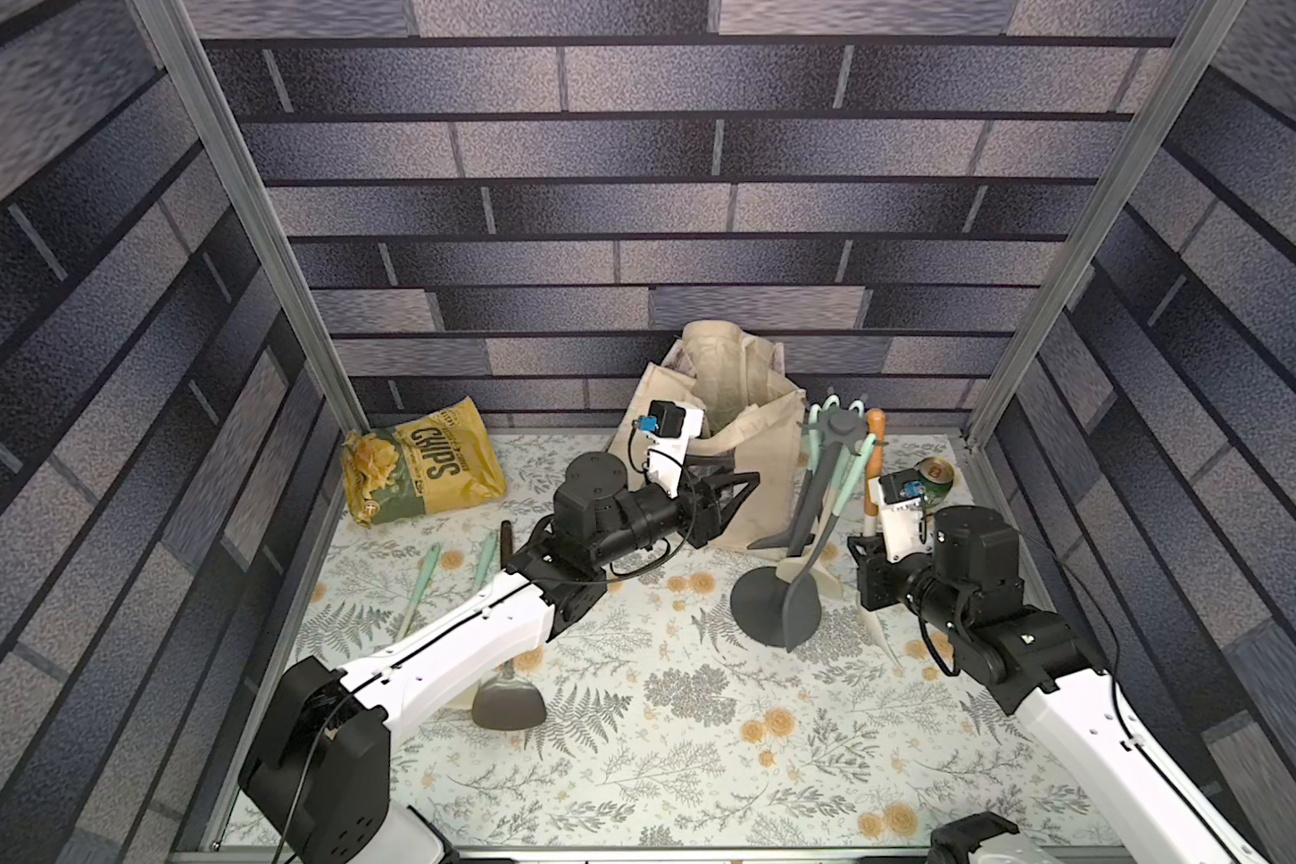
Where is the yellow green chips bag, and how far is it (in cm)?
(447, 457), 109.7 cm
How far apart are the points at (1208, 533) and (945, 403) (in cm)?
53.0
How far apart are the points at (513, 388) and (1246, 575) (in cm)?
105.9
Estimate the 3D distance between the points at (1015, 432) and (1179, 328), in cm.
37.4
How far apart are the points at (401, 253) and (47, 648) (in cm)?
66.9
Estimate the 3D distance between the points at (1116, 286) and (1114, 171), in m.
0.151
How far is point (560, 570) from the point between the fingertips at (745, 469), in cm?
24.1
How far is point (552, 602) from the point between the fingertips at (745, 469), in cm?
27.1
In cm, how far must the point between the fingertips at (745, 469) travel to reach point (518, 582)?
28.5
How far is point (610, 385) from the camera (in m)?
1.192
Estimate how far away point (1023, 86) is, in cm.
82.3
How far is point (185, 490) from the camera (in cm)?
79.5
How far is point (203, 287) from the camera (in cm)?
82.9
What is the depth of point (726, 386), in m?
1.116
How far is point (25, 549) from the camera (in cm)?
58.4
